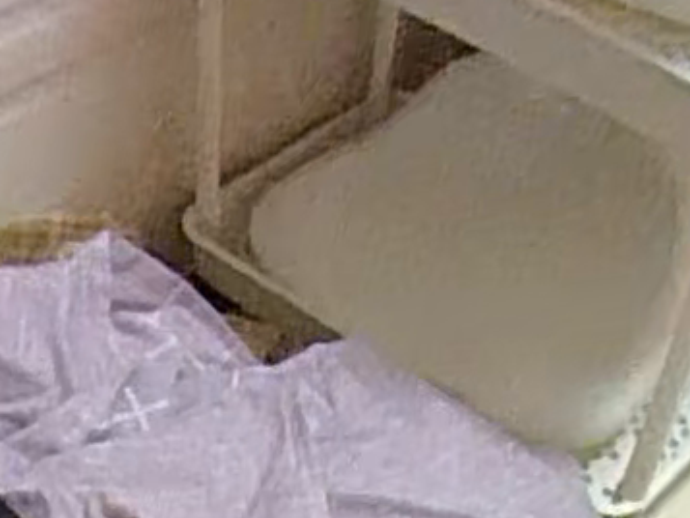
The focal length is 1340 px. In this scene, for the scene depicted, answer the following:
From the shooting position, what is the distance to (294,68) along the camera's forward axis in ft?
3.027

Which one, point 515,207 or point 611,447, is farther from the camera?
point 515,207

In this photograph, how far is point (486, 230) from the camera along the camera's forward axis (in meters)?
0.925

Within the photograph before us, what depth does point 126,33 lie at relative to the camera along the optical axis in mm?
824

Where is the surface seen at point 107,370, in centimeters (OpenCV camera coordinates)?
(-12.5, 5.8, 69.7)

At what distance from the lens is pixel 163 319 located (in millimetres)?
756

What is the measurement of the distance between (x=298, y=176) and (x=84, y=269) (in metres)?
0.273

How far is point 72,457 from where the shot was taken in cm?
65.4

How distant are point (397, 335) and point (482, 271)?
7.6 centimetres

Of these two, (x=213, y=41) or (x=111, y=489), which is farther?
(x=213, y=41)

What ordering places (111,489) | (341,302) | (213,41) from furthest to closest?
(341,302)
(213,41)
(111,489)

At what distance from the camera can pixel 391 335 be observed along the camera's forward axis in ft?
3.114

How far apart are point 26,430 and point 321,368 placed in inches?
6.35

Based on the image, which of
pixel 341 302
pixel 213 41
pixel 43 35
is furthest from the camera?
pixel 341 302

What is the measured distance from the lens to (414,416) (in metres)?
0.696

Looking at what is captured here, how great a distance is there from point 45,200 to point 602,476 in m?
0.380

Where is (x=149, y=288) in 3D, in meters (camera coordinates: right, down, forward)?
(-0.111, 0.017, 0.756)

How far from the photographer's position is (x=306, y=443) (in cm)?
68.0

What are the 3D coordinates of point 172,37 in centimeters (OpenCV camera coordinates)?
(-10.8, -13.8, 84.4)

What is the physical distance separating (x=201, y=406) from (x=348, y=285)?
0.937 ft

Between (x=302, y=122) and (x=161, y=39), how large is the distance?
0.150 metres

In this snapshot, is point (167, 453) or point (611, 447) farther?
point (611, 447)

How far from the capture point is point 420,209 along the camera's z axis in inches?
37.28
